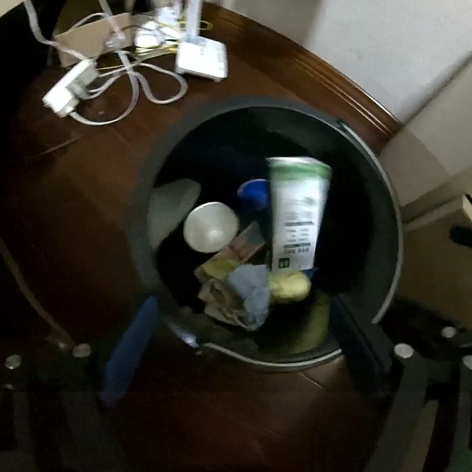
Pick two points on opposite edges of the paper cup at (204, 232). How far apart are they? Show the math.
Actual span ~ 7.6 cm
Edges: (192, 248), (228, 206)
Apparent span = sqrt((228 - 192)**2 + (248 - 206)**2) = 55 px
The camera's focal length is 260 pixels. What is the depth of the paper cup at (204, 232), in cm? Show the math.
Depth = focal length * actual span / apparent span = 260 * 7.6 / 55 = 35.9 cm
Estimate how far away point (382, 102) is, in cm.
51.2
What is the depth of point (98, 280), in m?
0.38
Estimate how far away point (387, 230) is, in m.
0.23
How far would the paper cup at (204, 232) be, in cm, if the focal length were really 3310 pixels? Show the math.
Depth = focal length * actual span / apparent span = 3310 * 7.6 / 55 = 457.4 cm
